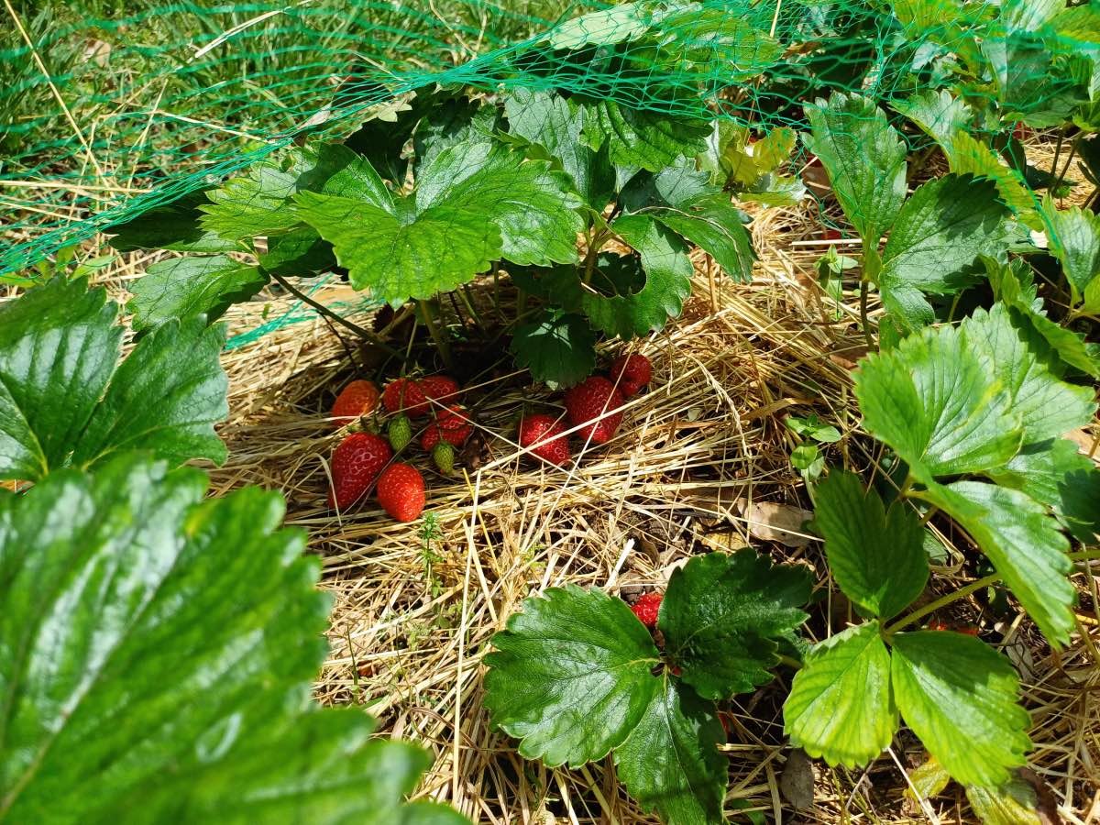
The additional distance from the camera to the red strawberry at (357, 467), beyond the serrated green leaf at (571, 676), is 10 cm.
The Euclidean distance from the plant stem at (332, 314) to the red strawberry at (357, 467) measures 7 cm.
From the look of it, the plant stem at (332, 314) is 52 cm from the camera.
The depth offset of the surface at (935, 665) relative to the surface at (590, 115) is -10 cm.
